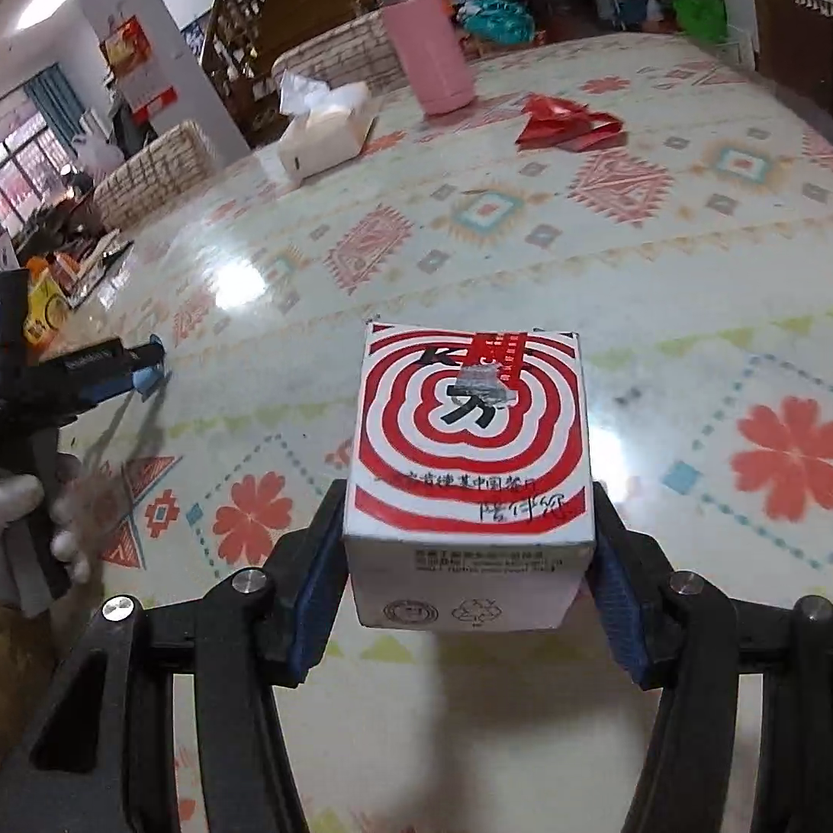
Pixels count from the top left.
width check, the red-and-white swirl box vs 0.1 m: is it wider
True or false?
False.

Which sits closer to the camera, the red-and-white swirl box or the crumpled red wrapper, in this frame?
The red-and-white swirl box.

